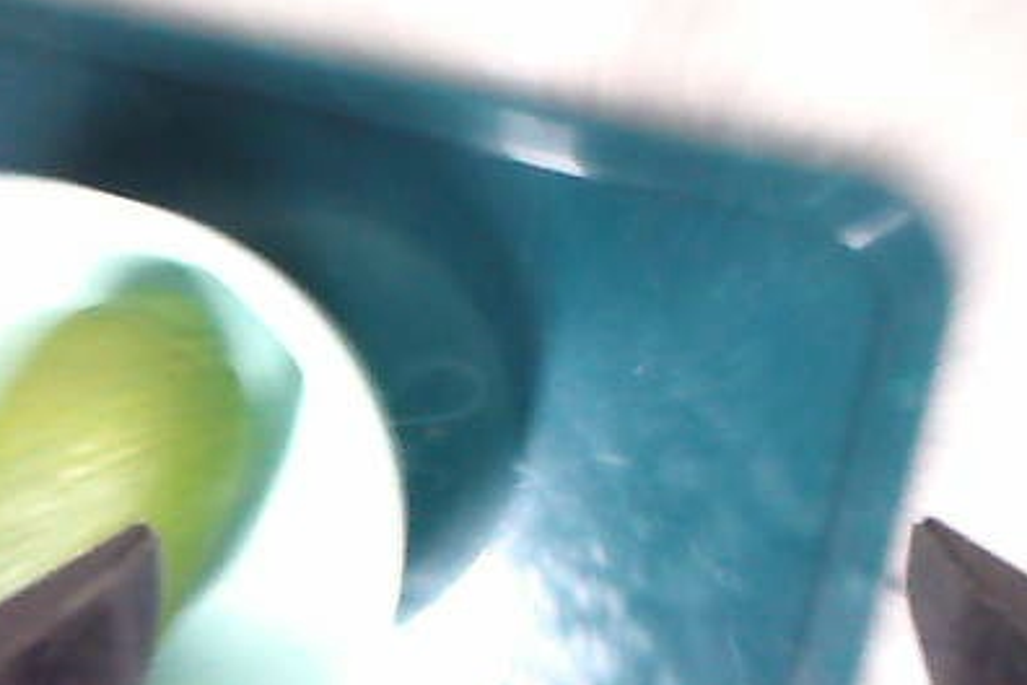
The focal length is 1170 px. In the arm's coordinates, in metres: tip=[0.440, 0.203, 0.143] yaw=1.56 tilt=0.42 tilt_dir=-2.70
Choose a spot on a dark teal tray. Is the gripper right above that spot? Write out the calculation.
Dark teal tray: pixel (649, 348)
Going straight down, the gripper lands at: (642, 430)
Error right in the picture ≈ 0.002 m
Error up in the picture ≈ 0.016 m
Picture right, in the arm's axes = (cos(yaw), sin(yaw)) = (cos(1.56), sin(1.56)) = (0.011, 1.000)
Picture up, in the arm's axes = (-sin(yaw), cos(yaw)) = (-1.000, 0.011)
Move = error right · picture right + error up · picture up = 0.002 · (0.011, 1.000) + 0.016 · (-1.000, 0.011) = (-0.016, 0.002) m
New position = tip + move = (0.440, 0.203) + (-0.016, 0.002) = (0.424, 0.205) m
Distance to move = √((-0.016)² + 0.002²) = 0.016 m
Lined up (within 0.02 m)? 0.016 < 0.02, so yes
